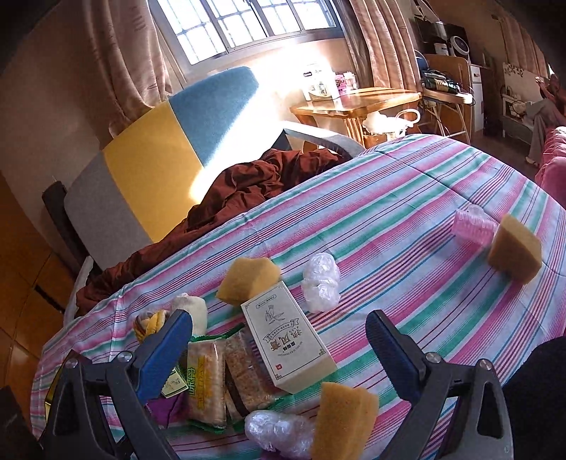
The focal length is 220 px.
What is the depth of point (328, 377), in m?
0.180
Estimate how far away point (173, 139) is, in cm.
74.1
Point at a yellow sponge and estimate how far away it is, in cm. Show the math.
Location: (248, 277)
Edge pixels: (216, 294), (272, 261)
Apparent span = sqrt((272 - 216)^2 + (294 - 261)^2) = 65 px
Physical span ≈ 8.4 cm
Distance from the camera = focal length * physical span / apparent span = 220 * 8.4 / 65 = 28.4 cm
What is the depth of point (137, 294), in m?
0.372
